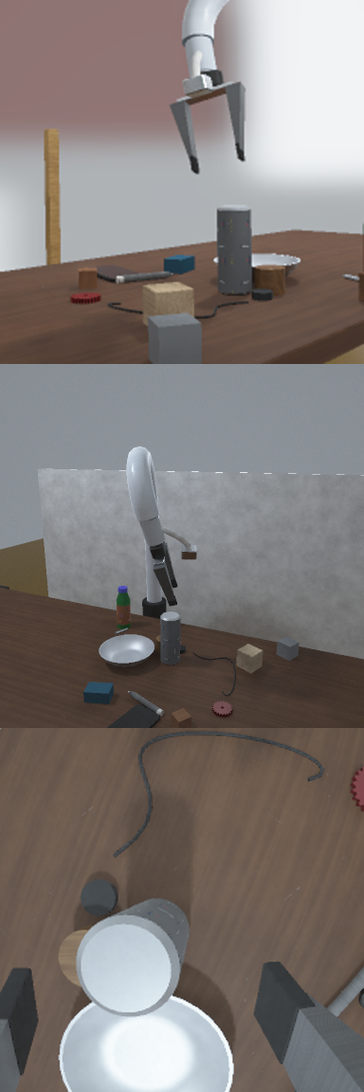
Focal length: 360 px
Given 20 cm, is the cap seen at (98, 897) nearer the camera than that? no
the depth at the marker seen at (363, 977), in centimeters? 28.9
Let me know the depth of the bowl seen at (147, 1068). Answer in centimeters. 31.5
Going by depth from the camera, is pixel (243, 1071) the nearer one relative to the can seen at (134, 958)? no
